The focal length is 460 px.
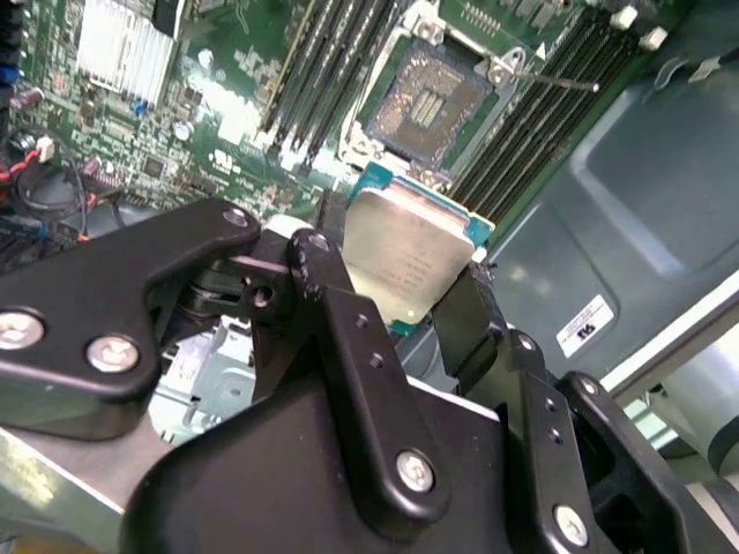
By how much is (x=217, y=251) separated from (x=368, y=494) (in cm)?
5.6

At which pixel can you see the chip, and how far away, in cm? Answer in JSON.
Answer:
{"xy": [404, 261], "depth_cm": 14.7}

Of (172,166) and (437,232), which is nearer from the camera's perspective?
(437,232)

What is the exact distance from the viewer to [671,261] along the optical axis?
0.185 meters

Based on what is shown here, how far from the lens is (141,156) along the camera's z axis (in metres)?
0.283

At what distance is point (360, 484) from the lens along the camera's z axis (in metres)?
0.060

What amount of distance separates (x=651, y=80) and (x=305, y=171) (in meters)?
0.200

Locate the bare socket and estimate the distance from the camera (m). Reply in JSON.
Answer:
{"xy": [430, 98], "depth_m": 0.258}

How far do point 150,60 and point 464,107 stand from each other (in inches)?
6.86

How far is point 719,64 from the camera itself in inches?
8.04

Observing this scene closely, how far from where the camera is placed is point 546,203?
28.2 cm

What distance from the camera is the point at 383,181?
0.135m

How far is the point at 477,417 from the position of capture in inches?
3.58

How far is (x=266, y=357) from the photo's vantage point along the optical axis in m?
0.105

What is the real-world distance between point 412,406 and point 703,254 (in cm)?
16.3

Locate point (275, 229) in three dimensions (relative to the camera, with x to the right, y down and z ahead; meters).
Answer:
(-0.024, -0.012, 0.118)

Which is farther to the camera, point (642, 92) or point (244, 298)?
point (642, 92)

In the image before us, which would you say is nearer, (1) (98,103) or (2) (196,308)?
(2) (196,308)

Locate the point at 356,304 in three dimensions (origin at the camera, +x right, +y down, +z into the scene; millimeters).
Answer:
(-2, 6, 89)
